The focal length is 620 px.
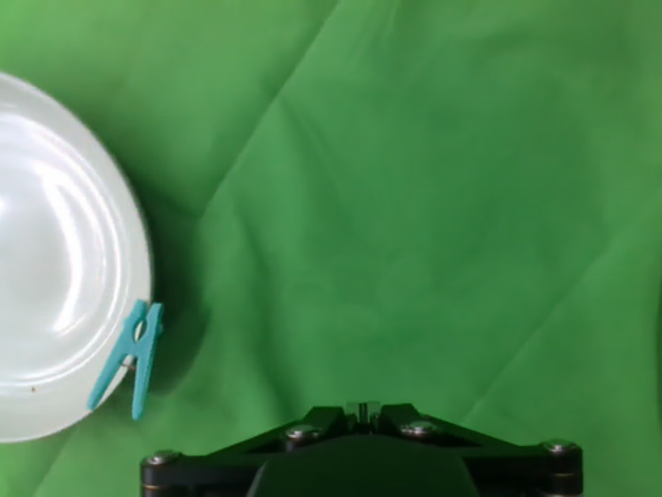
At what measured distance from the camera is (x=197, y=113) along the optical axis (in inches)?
12.88

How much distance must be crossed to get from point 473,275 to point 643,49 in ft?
0.440

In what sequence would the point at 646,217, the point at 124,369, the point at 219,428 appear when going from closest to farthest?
the point at 646,217 → the point at 124,369 → the point at 219,428

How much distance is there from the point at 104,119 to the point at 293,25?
0.368 feet

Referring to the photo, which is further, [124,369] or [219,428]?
[219,428]

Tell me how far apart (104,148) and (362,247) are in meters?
0.141

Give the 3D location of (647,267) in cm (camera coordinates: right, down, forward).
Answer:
(15.7, 0.9, 30.1)

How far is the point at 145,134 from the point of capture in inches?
13.17

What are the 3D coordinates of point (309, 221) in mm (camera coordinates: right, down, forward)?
(-11, -14, 328)

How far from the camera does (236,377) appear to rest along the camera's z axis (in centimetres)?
35.3

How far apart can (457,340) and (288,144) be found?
135 mm

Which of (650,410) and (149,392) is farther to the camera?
(149,392)

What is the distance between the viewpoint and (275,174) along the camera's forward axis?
326 mm

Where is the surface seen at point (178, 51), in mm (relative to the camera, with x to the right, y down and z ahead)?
(-77, -100, 322)

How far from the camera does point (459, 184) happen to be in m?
0.311

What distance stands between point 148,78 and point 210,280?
4.34 inches

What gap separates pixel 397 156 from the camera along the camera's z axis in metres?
0.314

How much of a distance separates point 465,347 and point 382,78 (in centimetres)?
14.6

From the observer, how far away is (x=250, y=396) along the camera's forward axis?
13.91 inches

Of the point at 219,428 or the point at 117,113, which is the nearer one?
the point at 117,113

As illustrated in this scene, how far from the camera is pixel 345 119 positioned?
0.315 metres

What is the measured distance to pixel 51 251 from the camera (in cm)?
35.4

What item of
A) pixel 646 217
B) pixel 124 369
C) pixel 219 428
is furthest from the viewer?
pixel 219 428
